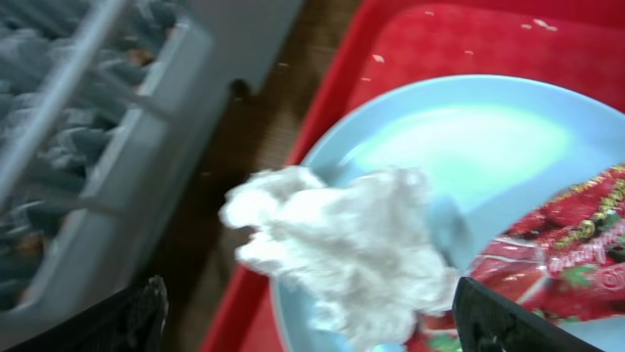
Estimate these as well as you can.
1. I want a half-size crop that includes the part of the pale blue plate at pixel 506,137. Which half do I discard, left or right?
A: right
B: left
B
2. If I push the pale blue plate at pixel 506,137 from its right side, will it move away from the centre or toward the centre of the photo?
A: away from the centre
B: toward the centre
B
